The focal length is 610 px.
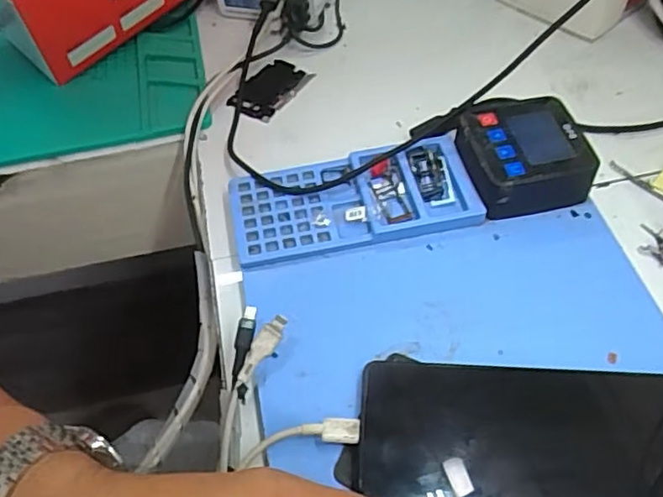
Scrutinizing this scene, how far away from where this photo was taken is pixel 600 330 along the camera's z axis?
32.8 cm

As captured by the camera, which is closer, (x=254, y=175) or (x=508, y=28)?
(x=254, y=175)

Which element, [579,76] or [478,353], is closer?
[478,353]

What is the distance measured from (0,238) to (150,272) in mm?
774

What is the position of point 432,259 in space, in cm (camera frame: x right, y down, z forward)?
(6.0, 0.7, 36.1)

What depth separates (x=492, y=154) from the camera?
1.217ft

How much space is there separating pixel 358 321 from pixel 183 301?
92.1cm

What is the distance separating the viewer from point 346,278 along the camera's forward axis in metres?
0.354

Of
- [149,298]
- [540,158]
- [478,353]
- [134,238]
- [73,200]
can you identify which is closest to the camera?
[478,353]

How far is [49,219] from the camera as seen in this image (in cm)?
46.6

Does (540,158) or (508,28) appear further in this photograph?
(508,28)

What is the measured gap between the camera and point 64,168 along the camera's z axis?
0.434m

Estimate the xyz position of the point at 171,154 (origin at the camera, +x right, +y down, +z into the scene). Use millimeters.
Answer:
(-116, -68, 444)

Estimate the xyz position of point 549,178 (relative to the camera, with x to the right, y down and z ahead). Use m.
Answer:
(0.127, -0.041, 0.357)

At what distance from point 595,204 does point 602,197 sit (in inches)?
0.70

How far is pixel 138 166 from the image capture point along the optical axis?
441 millimetres

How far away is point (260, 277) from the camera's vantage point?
13.88 inches

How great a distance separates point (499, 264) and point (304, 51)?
0.245 meters

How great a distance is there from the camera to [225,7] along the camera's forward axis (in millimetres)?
525

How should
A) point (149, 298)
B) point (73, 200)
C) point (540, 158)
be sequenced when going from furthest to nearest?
point (149, 298)
point (73, 200)
point (540, 158)

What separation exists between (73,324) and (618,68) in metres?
1.080

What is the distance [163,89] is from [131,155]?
0.068 metres

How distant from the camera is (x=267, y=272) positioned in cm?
35.5
